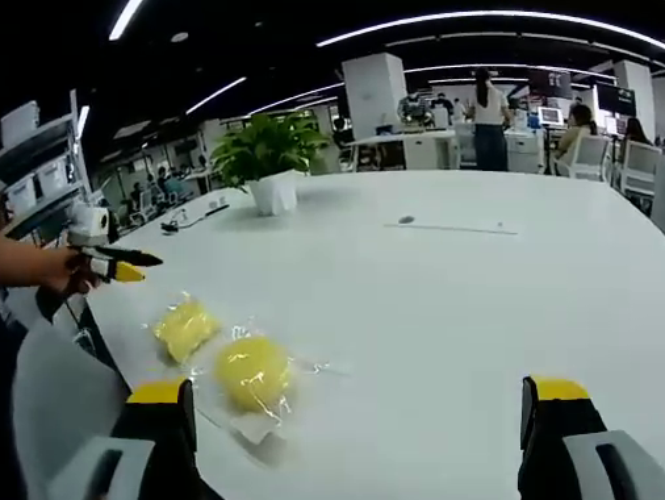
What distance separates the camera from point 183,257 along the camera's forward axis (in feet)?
2.374

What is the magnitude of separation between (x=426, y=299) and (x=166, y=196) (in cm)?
634.6

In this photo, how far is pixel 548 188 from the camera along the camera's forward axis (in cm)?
66.4

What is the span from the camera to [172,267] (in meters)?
0.666

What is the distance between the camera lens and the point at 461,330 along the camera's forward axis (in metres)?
0.284

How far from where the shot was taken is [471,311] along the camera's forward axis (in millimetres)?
309

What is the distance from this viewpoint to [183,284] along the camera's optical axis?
55.4 cm

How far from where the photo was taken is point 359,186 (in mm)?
1006

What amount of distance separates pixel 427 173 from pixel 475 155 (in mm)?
2064

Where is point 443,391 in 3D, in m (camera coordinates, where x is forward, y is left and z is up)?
(0.222, -0.103, -0.134)

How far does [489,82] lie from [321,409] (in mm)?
2934

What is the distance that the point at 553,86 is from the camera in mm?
1892

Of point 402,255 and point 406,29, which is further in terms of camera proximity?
point 406,29

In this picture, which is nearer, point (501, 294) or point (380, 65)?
point (501, 294)

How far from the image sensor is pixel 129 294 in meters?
0.579

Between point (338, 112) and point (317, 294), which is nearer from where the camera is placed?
point (317, 294)

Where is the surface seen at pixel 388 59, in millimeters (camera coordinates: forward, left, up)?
(4565, -1025, 3862)

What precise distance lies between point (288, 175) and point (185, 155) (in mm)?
6300

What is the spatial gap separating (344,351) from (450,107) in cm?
597.3

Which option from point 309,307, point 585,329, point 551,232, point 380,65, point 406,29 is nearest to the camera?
point 585,329

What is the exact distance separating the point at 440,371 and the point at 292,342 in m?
0.182

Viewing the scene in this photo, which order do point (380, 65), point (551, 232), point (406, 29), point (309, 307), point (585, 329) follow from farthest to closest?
point (380, 65)
point (406, 29)
point (551, 232)
point (309, 307)
point (585, 329)

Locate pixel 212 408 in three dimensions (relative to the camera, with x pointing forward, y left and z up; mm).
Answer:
(252, 139, -173)
